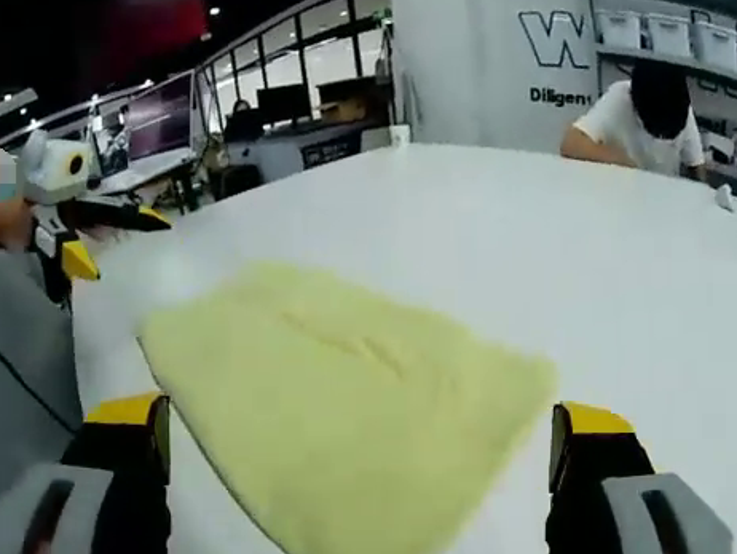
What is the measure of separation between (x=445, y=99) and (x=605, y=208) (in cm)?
228.9

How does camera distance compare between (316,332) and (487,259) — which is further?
(487,259)

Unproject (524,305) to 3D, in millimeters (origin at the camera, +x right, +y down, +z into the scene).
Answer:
(152, 30, 305)

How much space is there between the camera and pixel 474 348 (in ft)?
0.86

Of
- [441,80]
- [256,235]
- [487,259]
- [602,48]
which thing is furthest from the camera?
[441,80]

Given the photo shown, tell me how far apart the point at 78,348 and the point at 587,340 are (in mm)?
545

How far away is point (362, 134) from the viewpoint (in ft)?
8.26

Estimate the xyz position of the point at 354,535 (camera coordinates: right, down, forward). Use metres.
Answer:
(-0.005, 0.142, 0.144)

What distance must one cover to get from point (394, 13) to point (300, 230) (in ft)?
8.84

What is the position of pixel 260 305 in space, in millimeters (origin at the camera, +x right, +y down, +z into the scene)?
(-116, 32, 352)

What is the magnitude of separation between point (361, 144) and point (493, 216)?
2277 mm

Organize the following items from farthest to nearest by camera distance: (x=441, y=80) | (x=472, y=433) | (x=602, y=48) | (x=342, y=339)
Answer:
1. (x=441, y=80)
2. (x=602, y=48)
3. (x=342, y=339)
4. (x=472, y=433)

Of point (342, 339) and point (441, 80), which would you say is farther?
point (441, 80)

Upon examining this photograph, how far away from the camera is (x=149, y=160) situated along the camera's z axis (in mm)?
790

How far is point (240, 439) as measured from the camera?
205 mm

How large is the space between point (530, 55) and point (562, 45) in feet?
0.94

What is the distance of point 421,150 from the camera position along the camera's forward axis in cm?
105.1

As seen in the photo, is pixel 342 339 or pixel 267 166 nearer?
pixel 342 339

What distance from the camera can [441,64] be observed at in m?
2.24

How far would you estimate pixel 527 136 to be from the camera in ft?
7.58

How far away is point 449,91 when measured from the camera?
91.78 inches

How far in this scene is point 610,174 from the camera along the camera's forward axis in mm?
680

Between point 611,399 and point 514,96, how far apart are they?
8.844 ft
